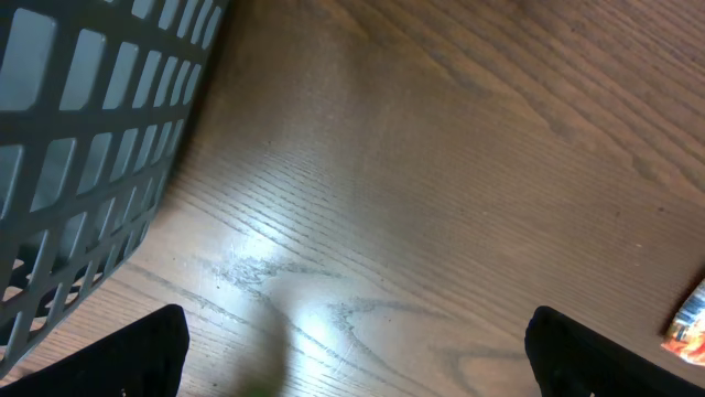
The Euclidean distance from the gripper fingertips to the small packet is 0.40 m.
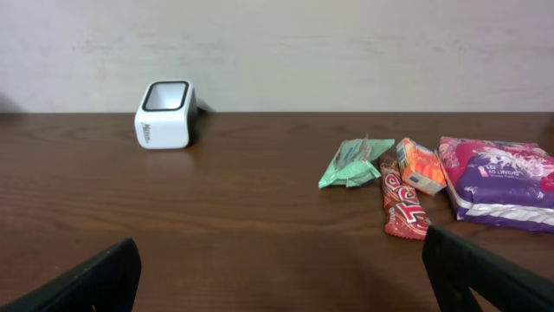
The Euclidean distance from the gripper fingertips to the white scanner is 0.42 m.
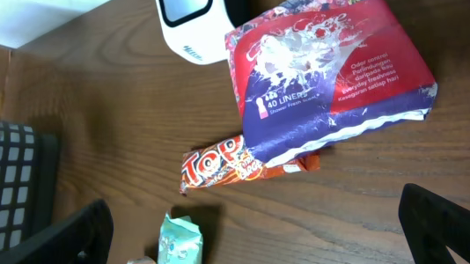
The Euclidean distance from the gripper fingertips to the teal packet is 0.23 m.
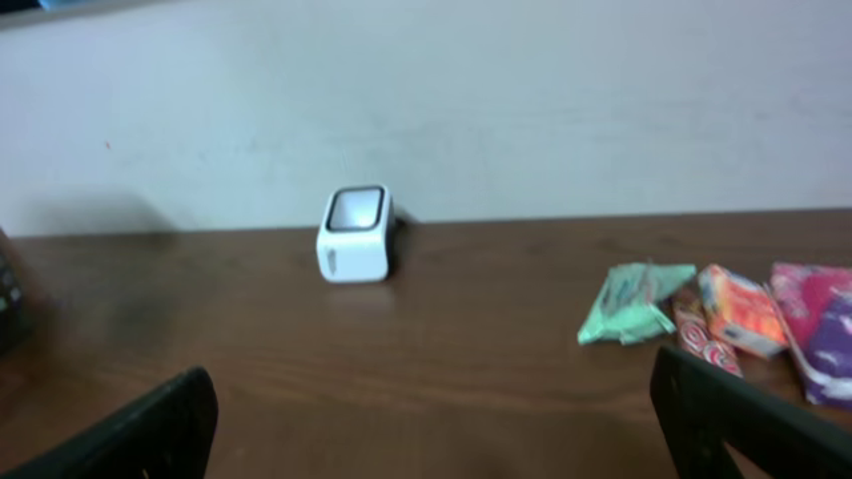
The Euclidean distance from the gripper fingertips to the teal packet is 0.34 m.
